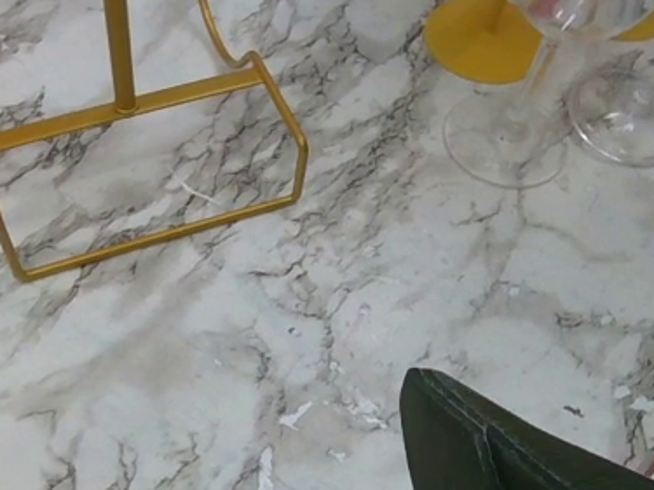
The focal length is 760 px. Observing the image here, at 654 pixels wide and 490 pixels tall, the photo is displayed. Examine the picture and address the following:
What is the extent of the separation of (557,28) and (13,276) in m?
0.284

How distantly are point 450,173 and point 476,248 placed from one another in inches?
1.93

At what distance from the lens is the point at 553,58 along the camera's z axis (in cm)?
48.6

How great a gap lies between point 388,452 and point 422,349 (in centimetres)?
5.5

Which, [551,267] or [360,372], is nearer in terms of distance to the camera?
[360,372]

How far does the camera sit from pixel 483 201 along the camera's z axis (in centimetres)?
42.2

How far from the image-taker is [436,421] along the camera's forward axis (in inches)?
5.13

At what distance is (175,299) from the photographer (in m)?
0.369

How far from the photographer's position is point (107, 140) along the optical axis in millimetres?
417

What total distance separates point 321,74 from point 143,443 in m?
0.245

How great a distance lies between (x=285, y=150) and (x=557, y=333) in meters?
0.171

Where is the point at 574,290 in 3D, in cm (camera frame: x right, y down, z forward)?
(12.2, 2.3, 39.8)

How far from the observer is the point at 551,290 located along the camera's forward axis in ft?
1.301

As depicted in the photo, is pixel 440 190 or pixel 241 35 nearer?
pixel 440 190

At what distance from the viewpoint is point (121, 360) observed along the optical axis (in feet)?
1.140

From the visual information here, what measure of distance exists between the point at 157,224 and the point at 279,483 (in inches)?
5.88

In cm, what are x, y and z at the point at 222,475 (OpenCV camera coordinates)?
(-4.6, 10.2, 32.5)

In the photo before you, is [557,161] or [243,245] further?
[557,161]

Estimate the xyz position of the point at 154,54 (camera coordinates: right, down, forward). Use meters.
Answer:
(-0.106, -0.115, 0.456)

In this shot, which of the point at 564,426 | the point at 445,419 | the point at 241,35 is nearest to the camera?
the point at 445,419

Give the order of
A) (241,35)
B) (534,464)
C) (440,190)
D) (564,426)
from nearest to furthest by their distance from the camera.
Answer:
1. (534,464)
2. (564,426)
3. (440,190)
4. (241,35)

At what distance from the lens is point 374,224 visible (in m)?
0.406

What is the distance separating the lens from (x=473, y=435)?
0.112m
